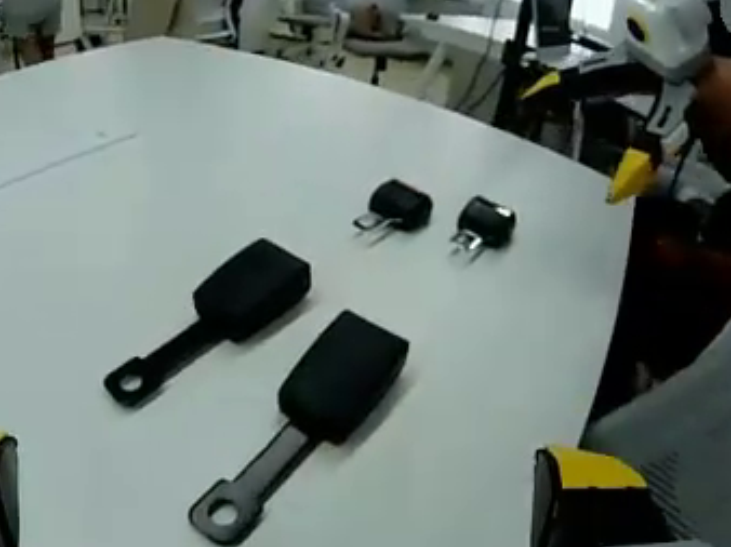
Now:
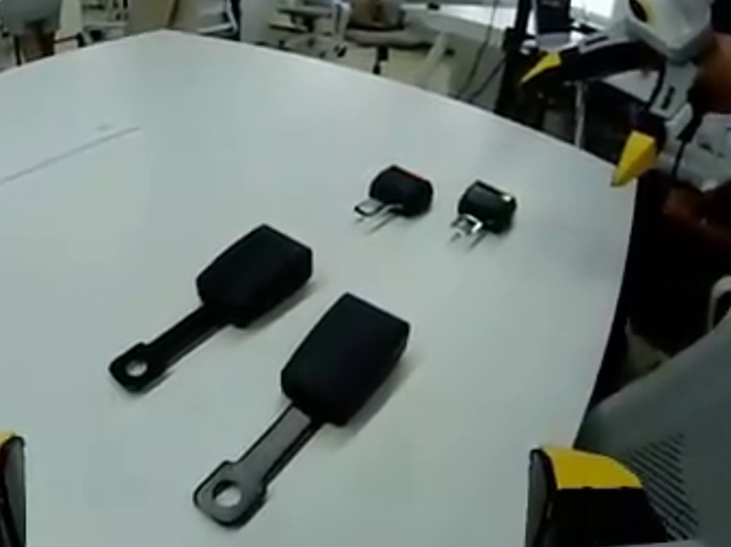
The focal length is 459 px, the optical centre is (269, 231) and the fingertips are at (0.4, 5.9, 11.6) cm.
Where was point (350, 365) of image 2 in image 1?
[348, 382]
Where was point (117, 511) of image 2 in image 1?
[110, 527]
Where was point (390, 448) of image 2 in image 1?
[388, 466]
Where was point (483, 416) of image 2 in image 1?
[481, 433]
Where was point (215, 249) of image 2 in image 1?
[213, 263]
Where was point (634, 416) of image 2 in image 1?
[631, 434]
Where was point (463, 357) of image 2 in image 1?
[461, 374]
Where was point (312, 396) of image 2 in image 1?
[309, 414]
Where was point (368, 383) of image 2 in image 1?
[366, 401]
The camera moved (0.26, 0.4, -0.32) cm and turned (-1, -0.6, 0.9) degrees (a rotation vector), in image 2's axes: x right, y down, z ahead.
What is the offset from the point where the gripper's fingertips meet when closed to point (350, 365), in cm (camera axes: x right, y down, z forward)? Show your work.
Same point in image 1: (348, 382)
Lens distortion: small
Corrected for the turn = (348, 382) rotated by (1, 0.6, -0.9) degrees = (355, 372)
Parallax in y = 372 - 365 = 7 px, too small to triangulate
Depth by eye ≈ 24.5 cm
Right of the camera ≈ 4.5 cm
Down from the camera ≈ 7.5 cm
From the fingertips = (right, down, depth) - fingertips = (4.5, 7.5, 24.5) - (0.4, 5.9, 11.6) = (4.1, 1.6, 12.9) cm
Would closing now pinch that exact spot? no
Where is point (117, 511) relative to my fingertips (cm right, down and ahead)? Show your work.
Same point in image 1: (110, 527)
Lens distortion: too large to triangulate
Depth by eye ≈ 19.2 cm
Right of the camera ≈ -7.7 cm
Down from the camera ≈ 14.2 cm
From the fingertips = (right, down, depth) - fingertips = (-7.7, 14.2, 19.2) - (0.4, 5.9, 11.6) = (-8.1, 8.3, 7.6) cm
Would closing now pinch that exact spot? no
